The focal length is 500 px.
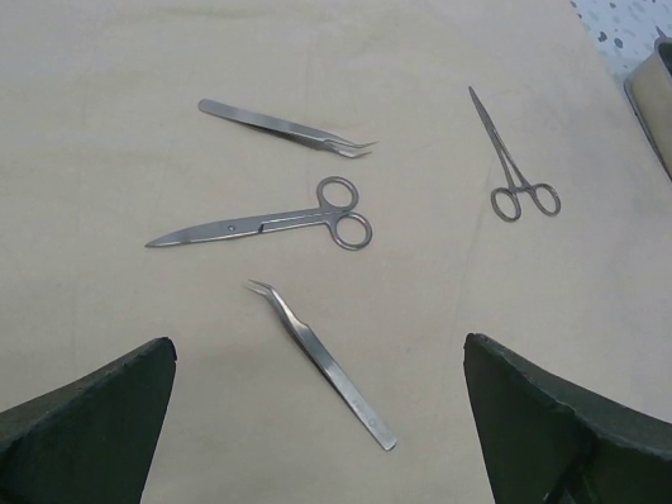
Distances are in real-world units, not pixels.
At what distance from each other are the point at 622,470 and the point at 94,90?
32.4 cm

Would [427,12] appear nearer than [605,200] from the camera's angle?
No

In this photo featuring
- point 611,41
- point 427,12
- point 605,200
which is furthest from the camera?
point 611,41

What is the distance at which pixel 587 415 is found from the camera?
0.08 meters

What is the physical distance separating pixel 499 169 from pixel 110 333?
29.5cm

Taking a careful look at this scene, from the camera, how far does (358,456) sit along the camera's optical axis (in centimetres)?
25.6

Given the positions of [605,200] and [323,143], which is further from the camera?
[605,200]

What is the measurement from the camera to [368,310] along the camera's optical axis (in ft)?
0.97

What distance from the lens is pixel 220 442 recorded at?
23.9 centimetres

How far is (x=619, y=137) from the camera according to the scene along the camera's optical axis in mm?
451

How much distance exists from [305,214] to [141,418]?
200mm

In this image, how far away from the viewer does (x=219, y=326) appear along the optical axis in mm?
263

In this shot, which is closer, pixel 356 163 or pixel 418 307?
pixel 418 307

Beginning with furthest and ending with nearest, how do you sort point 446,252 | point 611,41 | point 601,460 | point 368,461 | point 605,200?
point 611,41, point 605,200, point 446,252, point 368,461, point 601,460

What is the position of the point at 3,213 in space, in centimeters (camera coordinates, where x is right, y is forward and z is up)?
(-17.0, 25.4, 2.0)

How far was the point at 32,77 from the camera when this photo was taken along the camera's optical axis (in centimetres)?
29.1

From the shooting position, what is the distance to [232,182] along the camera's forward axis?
30.2 cm

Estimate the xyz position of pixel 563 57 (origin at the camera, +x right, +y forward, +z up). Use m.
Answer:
(0.222, 0.477, 0.189)

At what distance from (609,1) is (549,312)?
1.405ft

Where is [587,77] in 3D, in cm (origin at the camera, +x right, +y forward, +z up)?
(24.5, 47.5, 16.9)

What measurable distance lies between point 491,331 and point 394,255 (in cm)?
8.0

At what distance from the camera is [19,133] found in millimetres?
274

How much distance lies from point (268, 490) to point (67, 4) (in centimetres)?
31.8
